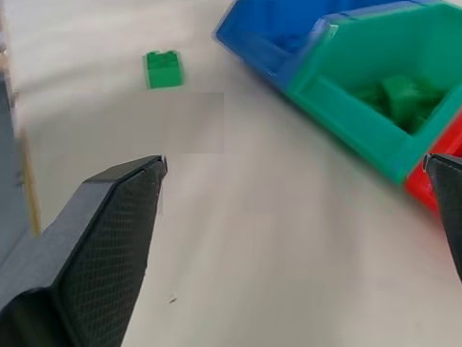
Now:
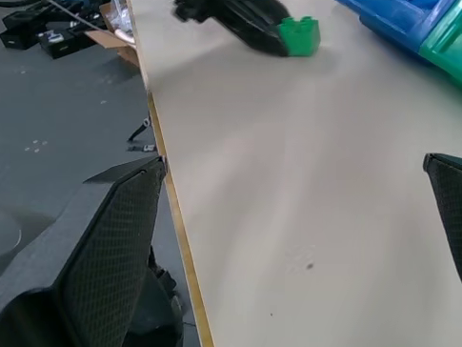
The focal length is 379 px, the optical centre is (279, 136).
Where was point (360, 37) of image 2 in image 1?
[241, 75]
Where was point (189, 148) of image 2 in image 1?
[67, 189]
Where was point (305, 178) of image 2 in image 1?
[180, 212]
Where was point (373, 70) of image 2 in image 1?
[250, 106]
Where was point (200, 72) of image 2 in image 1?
[83, 112]
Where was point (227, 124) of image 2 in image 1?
[107, 163]
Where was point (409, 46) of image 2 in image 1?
[278, 86]
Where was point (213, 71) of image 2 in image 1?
[97, 110]
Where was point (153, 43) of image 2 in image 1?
[34, 81]
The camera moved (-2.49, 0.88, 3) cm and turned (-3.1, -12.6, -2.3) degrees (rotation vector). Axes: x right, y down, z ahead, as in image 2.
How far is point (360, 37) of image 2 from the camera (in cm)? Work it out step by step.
In image 1: (241, 75)
Lens distortion: small
Corrected for the turn = (241, 75) rotated by (3.1, 12.6, 2.3) degrees = (328, 54)
Disparity in x = 328 − 360 = -32 px
Pixels from centre = 328 − 279 = 49 px
Depth = (focal length × move right − pixels from centre × move ahead) ÷ disparity = (379 × (-2.49) − 49 × 3) ÷ (-32) = (-943.71 − 147) ÷ (-32) = -1090.71 ÷ (-32) = 34.1 cm
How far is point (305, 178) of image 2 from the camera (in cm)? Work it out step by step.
In image 1: (180, 212)
Lens distortion: small
Corrected for the turn = (180, 212) rotated by (3.1, 12.6, 2.3) degrees = (264, 186)
Disparity in x = 264 − 305 = -41 px
Pixels from centre = 264 − 279 = -15 px
Depth = (focal length × move right − pixels from centre × move ahead) ÷ disparity = (379 × (-2.49) − (-15) × 3) ÷ (-41) = (-943.71 − (-45)) ÷ (-41) = -898.71 ÷ (-41) = 21.9 cm
